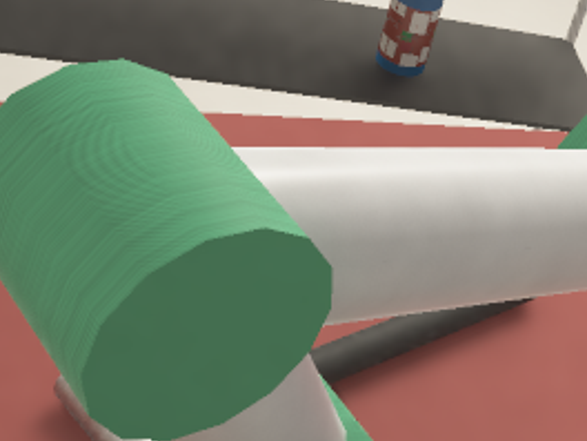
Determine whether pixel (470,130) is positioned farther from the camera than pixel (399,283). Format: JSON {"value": true}
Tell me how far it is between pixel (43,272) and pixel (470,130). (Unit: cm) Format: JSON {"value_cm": 74.0}
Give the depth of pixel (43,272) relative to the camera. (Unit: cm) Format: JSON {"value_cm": 38.5}
